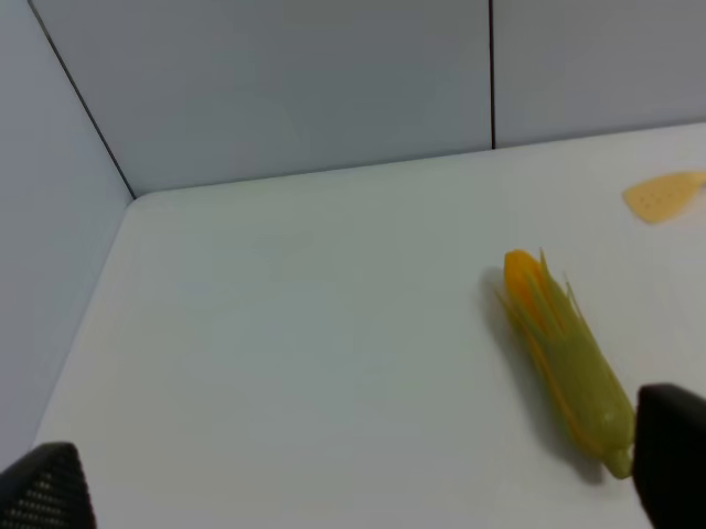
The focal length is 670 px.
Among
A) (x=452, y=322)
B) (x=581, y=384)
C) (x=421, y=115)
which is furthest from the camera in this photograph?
(x=421, y=115)

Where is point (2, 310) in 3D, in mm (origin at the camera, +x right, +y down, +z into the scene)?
(-289, 34, 547)

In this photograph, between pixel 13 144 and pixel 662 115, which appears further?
pixel 662 115

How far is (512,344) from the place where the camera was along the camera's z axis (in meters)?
0.55

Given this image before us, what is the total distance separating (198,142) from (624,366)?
48.8 cm

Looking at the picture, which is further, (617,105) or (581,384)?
(617,105)

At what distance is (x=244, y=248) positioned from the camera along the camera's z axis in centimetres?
69.3

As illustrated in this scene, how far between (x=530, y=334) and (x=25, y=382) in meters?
0.41

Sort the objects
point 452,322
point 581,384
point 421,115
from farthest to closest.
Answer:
1. point 421,115
2. point 452,322
3. point 581,384

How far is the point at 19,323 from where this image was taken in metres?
0.56

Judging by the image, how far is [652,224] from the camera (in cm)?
62.4

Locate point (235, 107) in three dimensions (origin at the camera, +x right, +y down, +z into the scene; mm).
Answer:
(-130, -169, 704)

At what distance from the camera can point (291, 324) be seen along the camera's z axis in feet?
1.99

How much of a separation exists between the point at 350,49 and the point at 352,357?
0.30m

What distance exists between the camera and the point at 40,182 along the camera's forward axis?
61.4 cm

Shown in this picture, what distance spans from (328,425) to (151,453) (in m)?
0.14

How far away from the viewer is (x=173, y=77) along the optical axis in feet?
2.23

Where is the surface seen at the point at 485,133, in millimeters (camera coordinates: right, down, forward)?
(138, -146, 729)

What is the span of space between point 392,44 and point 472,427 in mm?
373

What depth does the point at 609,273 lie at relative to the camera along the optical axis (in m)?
0.59

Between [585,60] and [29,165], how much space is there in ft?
1.75

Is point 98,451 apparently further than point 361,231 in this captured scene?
No

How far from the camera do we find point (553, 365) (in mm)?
488
